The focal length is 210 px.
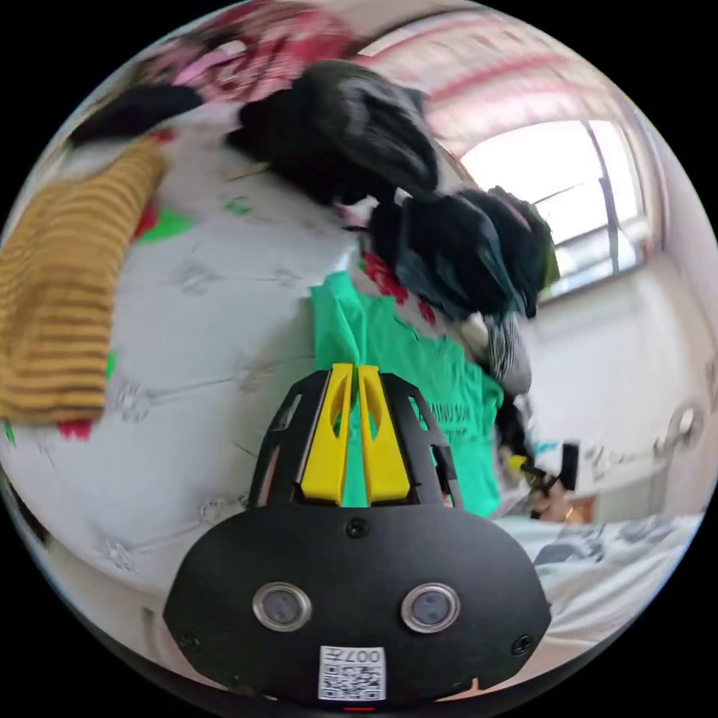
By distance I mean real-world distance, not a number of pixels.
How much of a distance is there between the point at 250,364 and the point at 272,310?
8.8 centimetres

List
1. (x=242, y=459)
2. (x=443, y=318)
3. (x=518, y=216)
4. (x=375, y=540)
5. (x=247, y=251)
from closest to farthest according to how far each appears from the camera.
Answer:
(x=375, y=540), (x=242, y=459), (x=247, y=251), (x=518, y=216), (x=443, y=318)

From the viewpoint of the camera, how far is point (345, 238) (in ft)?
1.51

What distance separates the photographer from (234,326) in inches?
9.35

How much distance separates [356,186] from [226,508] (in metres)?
0.62

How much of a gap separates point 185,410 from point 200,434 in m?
0.03

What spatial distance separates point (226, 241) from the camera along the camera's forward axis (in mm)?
248

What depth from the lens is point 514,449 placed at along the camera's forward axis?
74.3 centimetres

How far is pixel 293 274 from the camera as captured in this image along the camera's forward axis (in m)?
0.32

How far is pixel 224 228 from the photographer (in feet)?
0.81

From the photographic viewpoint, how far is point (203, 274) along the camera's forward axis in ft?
0.71

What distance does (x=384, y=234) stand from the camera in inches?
20.58

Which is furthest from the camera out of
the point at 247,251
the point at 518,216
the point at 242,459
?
the point at 518,216

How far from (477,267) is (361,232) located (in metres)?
0.32

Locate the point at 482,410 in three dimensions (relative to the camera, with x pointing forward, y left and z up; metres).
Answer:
(0.674, -0.436, -0.157)

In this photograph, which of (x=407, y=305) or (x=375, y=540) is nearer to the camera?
(x=375, y=540)

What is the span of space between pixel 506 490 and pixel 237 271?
1.28m

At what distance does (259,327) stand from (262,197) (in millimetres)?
296

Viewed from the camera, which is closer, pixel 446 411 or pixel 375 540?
pixel 375 540

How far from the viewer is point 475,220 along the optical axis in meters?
0.39

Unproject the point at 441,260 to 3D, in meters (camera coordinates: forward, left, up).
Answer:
(0.483, -0.208, 0.273)

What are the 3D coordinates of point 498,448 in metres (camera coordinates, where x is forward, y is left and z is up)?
(0.774, -0.606, -0.362)
